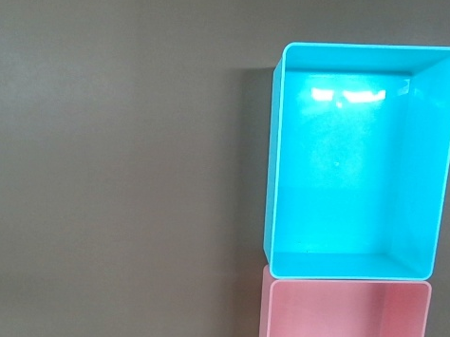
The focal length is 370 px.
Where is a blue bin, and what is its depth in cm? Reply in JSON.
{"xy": [365, 114], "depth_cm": 58.1}
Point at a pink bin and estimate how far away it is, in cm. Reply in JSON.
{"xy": [357, 330], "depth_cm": 65.3}
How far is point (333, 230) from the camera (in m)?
0.617
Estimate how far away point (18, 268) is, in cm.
62.3
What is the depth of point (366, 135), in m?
0.588
